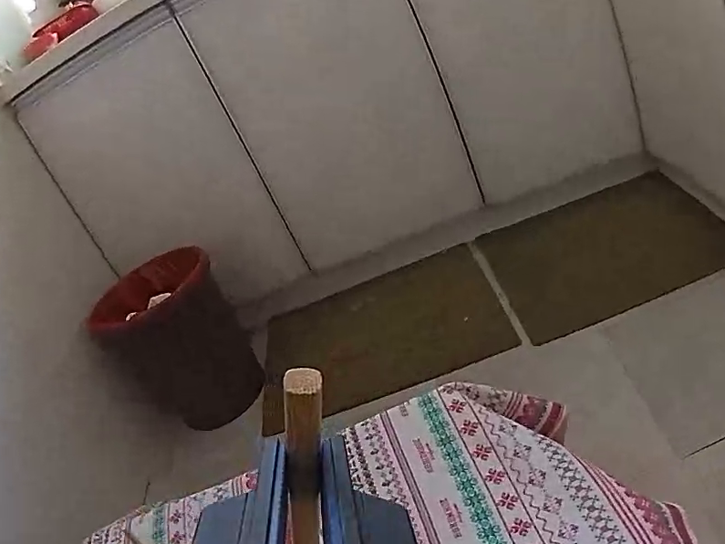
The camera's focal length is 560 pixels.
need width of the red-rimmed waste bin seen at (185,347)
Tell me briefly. About 22.5 centimetres, judging by the image.
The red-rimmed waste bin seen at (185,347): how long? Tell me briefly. It measures roughly 36.5 centimetres.
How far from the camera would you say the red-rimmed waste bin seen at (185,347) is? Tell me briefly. Somewhere near 100.3 centimetres.
